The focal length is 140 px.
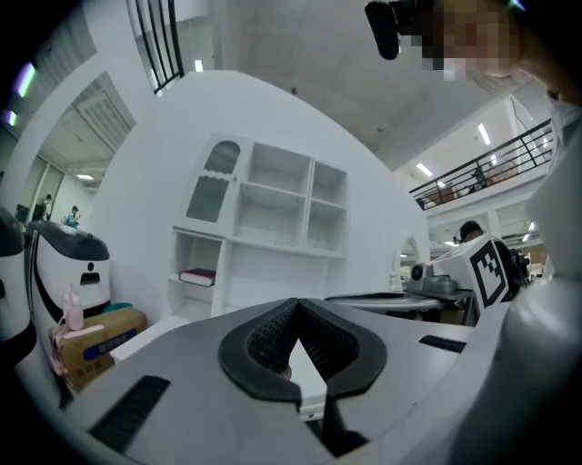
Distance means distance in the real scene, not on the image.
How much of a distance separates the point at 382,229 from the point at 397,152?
467.8cm

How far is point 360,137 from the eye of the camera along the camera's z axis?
12.769 feet

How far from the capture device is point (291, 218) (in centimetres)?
100.8

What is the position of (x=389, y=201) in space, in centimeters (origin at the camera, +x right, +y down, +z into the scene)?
(106.9, -34.3, 136.0)

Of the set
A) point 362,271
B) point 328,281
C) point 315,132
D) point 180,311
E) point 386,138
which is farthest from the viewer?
point 386,138

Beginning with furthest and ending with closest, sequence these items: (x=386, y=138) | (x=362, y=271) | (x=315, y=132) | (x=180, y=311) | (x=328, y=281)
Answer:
1. (x=386, y=138)
2. (x=315, y=132)
3. (x=362, y=271)
4. (x=328, y=281)
5. (x=180, y=311)

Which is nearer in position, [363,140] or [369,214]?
[369,214]

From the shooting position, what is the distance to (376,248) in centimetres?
117.7

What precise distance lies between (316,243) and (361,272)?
493mm

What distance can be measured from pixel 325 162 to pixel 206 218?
82.6cm

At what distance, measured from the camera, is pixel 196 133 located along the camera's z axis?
3.054 feet

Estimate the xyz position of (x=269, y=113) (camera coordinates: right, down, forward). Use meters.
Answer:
(-0.264, -1.233, 1.156)

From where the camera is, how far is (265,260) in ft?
2.998

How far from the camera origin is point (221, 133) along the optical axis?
72.8 cm

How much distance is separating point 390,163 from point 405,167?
2.655 ft

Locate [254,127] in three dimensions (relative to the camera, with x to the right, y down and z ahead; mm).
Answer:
(-380, -968, 1072)

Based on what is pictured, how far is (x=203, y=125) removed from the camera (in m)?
0.956

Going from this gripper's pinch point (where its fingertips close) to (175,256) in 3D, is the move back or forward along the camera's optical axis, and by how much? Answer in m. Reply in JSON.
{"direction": "forward", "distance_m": 0.477}

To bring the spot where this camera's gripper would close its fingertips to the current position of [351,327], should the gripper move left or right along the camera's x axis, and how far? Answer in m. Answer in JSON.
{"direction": "right", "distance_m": 0.022}

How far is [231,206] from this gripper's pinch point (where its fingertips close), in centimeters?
67.7

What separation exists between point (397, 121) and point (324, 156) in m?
4.462

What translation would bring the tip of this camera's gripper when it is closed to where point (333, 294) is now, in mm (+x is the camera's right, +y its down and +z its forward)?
(251, 378, 757)

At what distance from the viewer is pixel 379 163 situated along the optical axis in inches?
57.39

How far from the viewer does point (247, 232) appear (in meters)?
0.906

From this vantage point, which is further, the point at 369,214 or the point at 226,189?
the point at 369,214

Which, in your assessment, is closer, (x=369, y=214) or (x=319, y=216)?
(x=319, y=216)

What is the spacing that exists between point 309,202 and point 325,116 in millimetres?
1384
